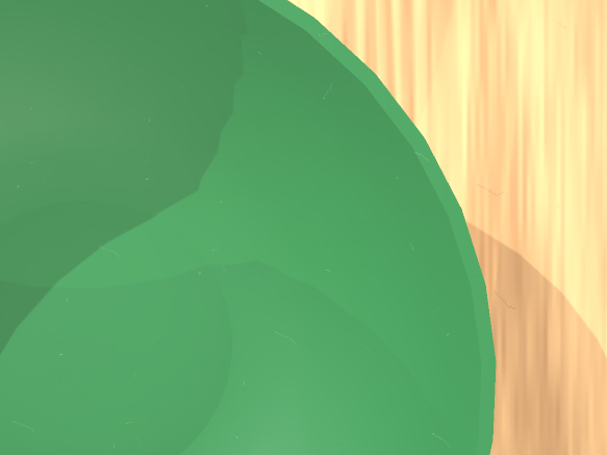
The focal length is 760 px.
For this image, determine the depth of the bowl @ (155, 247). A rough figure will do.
20 centimeters

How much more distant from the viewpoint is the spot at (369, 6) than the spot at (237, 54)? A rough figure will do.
4 centimeters

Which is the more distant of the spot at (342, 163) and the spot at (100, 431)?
the spot at (100, 431)

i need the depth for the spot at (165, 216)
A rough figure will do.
19 centimeters

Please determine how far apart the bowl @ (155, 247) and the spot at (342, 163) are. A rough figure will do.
6 centimeters

